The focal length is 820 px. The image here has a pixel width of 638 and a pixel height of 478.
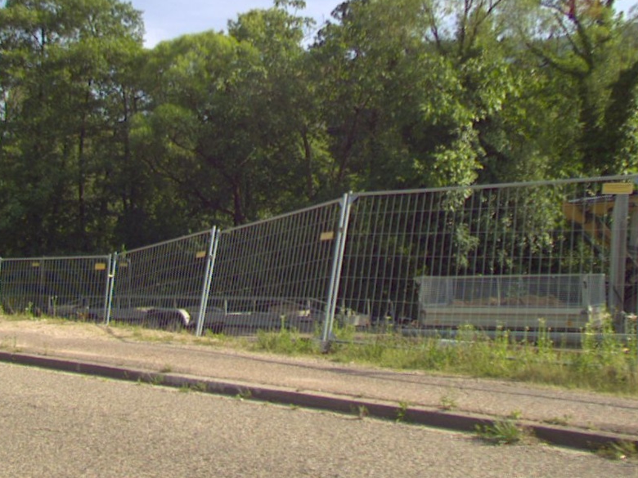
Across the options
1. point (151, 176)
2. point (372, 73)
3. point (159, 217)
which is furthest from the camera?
point (159, 217)

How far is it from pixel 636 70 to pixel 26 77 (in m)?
20.0

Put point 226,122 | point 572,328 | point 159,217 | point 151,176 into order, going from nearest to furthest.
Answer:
1. point 572,328
2. point 226,122
3. point 151,176
4. point 159,217

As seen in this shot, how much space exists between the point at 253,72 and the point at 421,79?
5.48 metres

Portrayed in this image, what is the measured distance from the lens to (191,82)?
89.4 feet

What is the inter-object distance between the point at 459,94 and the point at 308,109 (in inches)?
260

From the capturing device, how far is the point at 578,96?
102 ft

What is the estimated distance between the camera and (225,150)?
29.8m

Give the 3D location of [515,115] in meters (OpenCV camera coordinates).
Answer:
(5.78, -3.59, 25.45)

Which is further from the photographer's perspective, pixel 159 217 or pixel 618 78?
pixel 159 217

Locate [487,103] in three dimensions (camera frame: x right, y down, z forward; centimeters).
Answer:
(473, -376, 2415)

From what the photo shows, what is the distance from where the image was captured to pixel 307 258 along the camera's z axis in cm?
2736

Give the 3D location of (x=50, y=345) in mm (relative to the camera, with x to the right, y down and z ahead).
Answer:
(-3428, 1322, 10083)

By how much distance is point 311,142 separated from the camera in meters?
34.1

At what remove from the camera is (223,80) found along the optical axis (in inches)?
1152

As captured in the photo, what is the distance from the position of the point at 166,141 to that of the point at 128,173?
3559mm

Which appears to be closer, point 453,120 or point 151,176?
point 453,120

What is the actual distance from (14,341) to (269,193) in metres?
22.6

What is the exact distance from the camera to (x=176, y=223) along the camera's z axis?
116 ft

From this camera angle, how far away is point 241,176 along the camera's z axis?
30669 mm

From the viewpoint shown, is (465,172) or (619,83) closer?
(465,172)

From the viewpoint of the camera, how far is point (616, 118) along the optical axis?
85.9ft

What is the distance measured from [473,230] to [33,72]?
17.0 meters
